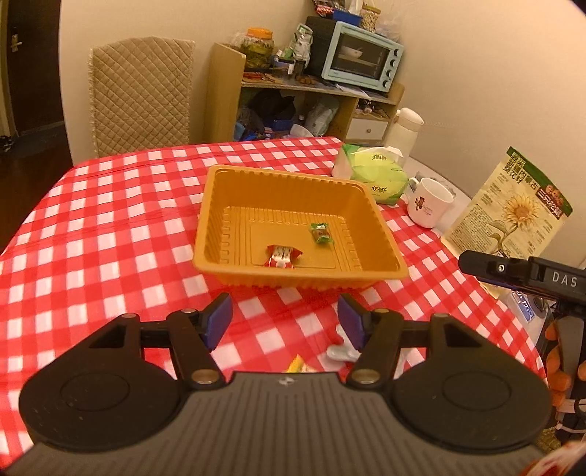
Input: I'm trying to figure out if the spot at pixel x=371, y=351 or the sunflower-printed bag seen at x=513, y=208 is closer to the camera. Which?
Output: the spot at pixel x=371, y=351
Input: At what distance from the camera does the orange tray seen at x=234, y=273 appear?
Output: 0.28 m
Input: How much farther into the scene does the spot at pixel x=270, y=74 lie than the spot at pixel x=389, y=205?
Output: 0.44 m
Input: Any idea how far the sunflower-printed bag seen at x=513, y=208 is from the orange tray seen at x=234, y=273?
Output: 0.52 m
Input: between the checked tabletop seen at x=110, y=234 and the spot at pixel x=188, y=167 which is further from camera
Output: the spot at pixel x=188, y=167
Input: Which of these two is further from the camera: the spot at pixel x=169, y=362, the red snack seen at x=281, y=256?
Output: the red snack seen at x=281, y=256
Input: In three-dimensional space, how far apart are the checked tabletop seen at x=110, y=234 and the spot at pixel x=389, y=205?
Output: 0.54 m
